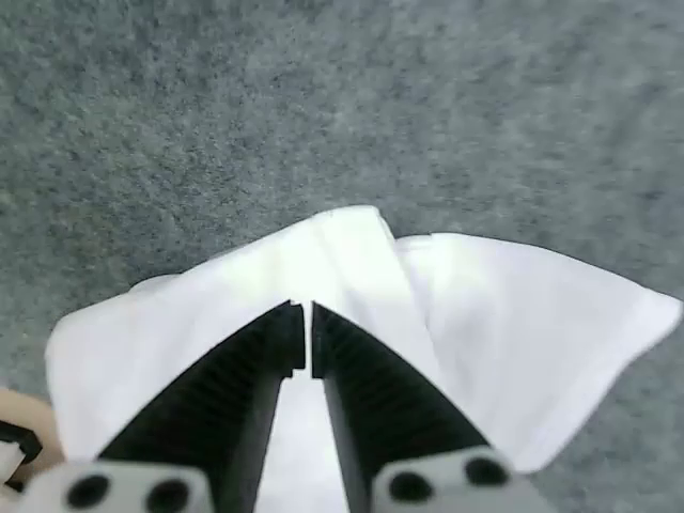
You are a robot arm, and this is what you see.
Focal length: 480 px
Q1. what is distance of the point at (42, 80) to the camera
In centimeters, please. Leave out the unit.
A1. 16.7

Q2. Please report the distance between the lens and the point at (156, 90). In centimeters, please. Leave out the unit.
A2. 16.7

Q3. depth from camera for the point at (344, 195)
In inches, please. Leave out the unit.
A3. 7.2

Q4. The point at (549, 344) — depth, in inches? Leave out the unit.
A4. 7.9

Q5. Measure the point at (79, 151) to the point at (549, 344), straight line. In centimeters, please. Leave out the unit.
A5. 19.8

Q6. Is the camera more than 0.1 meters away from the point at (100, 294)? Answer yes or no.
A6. Yes

